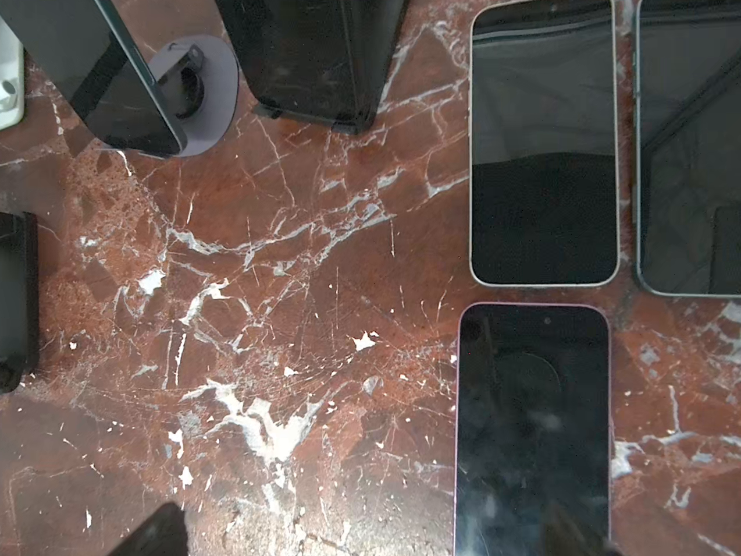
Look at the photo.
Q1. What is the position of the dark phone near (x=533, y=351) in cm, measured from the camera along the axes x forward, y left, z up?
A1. (19.9, -8.9, -2.6)

